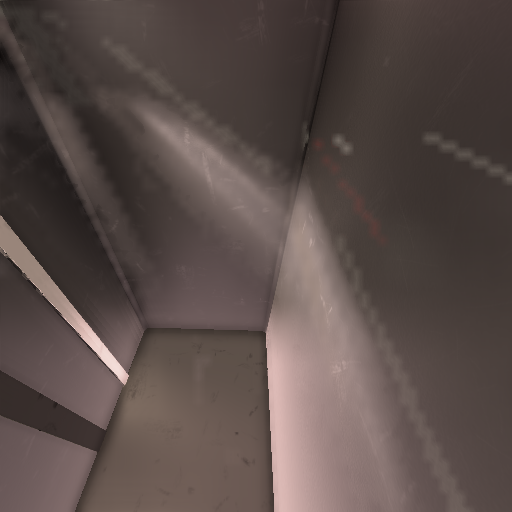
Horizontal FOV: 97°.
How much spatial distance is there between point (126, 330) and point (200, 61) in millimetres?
260

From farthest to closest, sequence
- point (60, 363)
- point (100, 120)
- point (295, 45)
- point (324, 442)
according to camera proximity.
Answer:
point (60, 363)
point (100, 120)
point (295, 45)
point (324, 442)

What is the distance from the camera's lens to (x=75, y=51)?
0.390 ft

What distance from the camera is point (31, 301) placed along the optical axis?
0.447ft

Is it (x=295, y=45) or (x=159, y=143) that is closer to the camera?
(x=295, y=45)

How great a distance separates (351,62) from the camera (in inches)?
3.49

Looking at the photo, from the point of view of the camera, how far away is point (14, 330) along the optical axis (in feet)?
0.416

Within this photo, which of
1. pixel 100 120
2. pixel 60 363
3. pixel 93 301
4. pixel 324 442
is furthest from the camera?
pixel 93 301

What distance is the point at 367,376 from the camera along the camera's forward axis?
0.220 ft

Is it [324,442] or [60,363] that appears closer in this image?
[324,442]

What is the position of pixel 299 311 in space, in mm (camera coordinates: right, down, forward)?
(28, 36, 146)

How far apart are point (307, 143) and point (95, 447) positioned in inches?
12.38

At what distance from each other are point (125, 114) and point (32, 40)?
4.8 centimetres

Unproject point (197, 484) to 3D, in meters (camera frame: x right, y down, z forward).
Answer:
(-0.053, 0.205, 0.201)

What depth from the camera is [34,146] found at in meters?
0.133

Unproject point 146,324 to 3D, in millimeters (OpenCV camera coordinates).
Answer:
(-147, 92, 301)

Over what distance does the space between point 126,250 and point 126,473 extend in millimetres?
202

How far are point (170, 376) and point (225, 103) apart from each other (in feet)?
0.918

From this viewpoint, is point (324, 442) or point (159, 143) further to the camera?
point (159, 143)

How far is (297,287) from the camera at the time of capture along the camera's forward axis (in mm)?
154

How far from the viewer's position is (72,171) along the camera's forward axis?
0.160 meters

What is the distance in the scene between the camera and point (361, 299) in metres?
0.073

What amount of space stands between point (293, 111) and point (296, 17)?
40 millimetres
